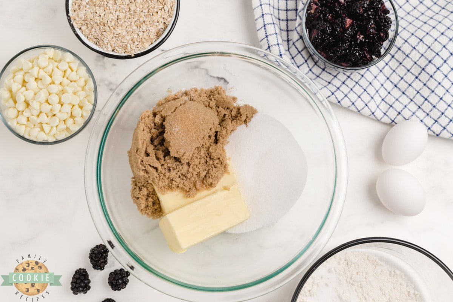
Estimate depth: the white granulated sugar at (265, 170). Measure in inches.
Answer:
17.1 inches.
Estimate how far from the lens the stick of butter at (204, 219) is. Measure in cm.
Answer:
41.5 centimetres.
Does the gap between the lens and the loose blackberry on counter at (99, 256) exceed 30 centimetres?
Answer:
Yep.
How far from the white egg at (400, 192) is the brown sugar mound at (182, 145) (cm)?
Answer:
23.5 centimetres.
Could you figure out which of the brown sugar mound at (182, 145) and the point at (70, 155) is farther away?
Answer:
The point at (70, 155).
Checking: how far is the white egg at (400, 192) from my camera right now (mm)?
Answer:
465 millimetres.
